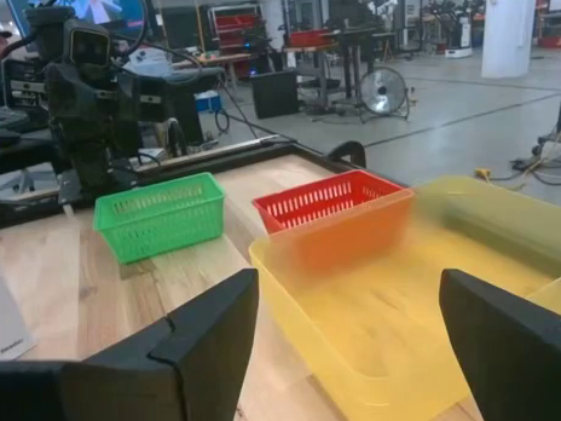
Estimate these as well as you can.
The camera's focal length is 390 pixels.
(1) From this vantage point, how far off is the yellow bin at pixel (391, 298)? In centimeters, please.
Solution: 35.3 centimeters, roughly.
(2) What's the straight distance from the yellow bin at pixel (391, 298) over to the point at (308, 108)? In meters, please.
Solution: My estimate is 4.953 meters.
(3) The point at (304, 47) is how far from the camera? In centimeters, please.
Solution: I'd estimate 452.8 centimeters.
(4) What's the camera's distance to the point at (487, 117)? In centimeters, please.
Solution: It's 384.5 centimeters away.
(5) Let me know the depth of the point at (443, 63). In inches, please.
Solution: Around 196.2 inches.
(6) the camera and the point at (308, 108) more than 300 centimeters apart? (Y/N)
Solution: Y
